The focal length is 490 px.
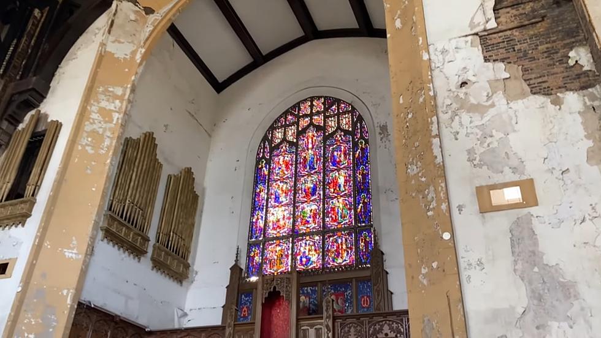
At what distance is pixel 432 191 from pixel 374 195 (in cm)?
461

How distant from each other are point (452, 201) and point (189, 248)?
20.6ft

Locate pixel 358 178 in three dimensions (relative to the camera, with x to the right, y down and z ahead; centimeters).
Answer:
(111, 18, 927)

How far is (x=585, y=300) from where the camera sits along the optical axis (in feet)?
11.1

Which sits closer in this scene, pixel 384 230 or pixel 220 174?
pixel 384 230

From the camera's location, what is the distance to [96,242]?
7059 mm

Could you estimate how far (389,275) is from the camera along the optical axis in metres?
7.87

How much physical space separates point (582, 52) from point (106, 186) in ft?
19.2

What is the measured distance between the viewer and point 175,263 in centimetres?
866

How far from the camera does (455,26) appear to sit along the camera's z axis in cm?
498

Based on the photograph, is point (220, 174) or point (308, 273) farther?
point (220, 174)

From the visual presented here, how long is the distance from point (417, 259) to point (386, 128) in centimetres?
558

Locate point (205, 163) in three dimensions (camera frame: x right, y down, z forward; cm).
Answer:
(-206, -13, 1048)

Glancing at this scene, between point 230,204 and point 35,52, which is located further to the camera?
point 230,204

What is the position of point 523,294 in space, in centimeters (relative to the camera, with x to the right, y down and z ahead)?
(163, 92, 354)

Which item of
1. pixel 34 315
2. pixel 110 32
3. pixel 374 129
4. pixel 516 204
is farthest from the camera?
pixel 374 129

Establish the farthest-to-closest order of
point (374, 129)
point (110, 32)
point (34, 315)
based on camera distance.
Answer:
1. point (374, 129)
2. point (110, 32)
3. point (34, 315)

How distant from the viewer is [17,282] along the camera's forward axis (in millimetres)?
5863

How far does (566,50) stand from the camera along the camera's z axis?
174 inches

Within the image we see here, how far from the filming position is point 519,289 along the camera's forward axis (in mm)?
3572

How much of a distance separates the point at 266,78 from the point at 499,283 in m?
8.43

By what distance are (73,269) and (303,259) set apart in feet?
13.2

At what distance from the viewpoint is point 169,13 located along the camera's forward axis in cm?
837
